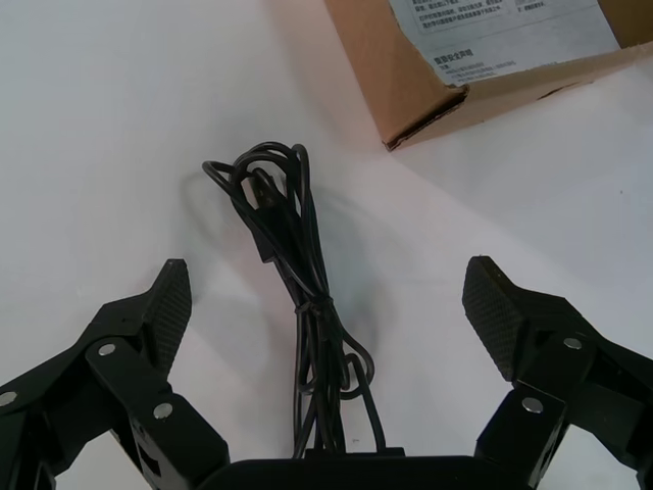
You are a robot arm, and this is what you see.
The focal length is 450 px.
Prompt: What is the distance between the camera and point [302, 163]?
Response: Approximately 16.6cm.

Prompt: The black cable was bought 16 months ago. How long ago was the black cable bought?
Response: 16 months ago

Prompt: Would the open cardboard box at pixel [404, 97] be farther from the viewpoint than point [63, 364]? Write 1 for yes and 0 for no.
Response: 1

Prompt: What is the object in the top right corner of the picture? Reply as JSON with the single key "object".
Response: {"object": "cardboard box"}

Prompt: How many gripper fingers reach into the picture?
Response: Two fingers

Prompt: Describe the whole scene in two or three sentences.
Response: A bundled black cable lies on a plain white surface, between the black fingers of a gripper. Part of a brown cardboard box with a white printed label on it can be seen at the upper right.

